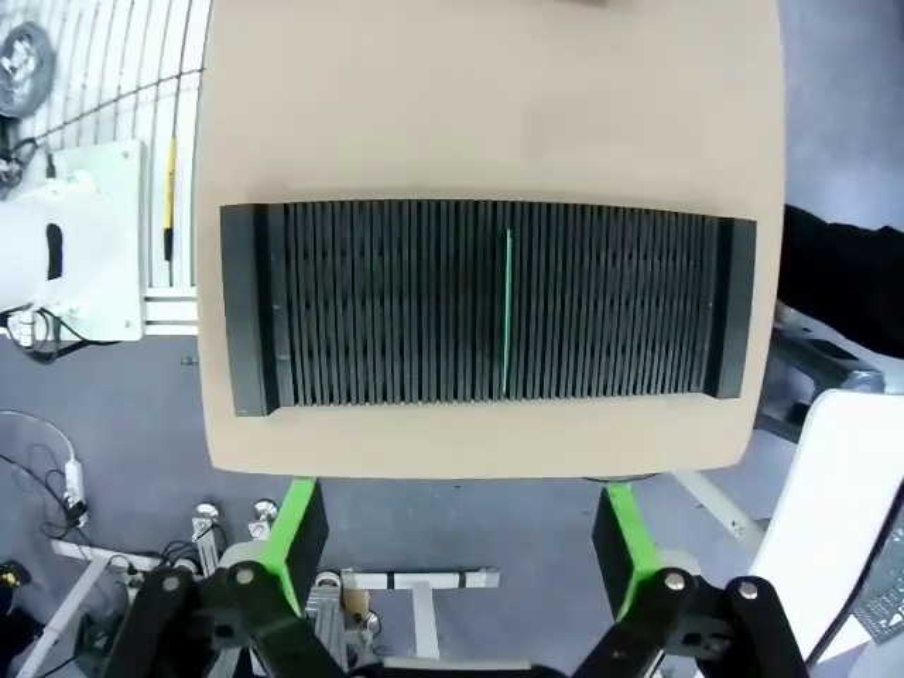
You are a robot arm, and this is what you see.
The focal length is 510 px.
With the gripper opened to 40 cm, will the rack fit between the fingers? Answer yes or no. yes
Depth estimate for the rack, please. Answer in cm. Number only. 42.4
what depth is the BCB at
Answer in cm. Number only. 43.6
